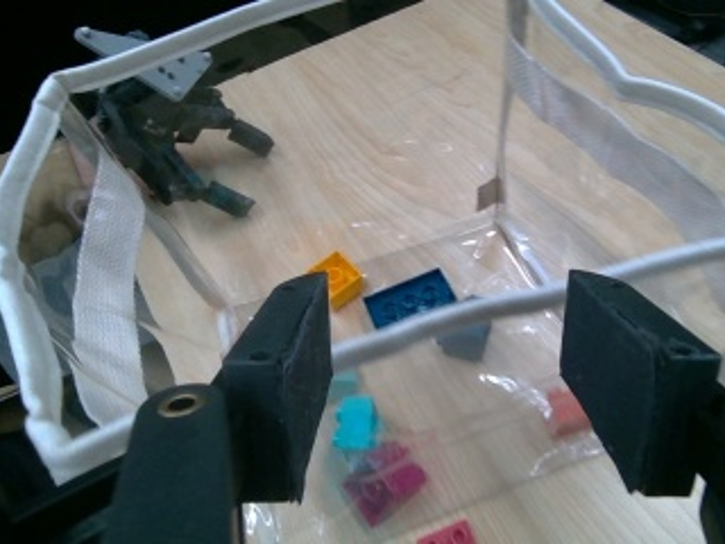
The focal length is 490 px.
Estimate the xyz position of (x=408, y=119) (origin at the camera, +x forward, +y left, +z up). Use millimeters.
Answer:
(494, -48, 154)

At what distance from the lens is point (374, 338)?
13.0cm

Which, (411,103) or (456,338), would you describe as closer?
(456,338)

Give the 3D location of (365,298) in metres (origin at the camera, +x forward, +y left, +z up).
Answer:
(0.368, -0.003, -0.019)

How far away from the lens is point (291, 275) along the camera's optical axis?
40.7 centimetres

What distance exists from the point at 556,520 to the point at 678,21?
1.783 m

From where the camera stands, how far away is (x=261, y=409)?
7.1cm

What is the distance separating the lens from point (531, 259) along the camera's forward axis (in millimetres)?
371

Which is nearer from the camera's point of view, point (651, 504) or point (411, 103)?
point (651, 504)

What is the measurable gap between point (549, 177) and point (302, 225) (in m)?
0.222

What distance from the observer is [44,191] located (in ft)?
1.394

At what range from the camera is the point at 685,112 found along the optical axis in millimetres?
172

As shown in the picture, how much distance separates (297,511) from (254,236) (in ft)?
0.741

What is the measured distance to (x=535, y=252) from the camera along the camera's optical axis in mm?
379

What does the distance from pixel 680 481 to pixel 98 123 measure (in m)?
0.431

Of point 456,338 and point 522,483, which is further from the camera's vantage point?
point 456,338

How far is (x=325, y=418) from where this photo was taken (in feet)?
1.100

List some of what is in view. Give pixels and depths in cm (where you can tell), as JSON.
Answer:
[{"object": "dark blue brick", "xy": [411, 298], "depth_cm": 36.4}, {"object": "orange brick", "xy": [334, 275]}]
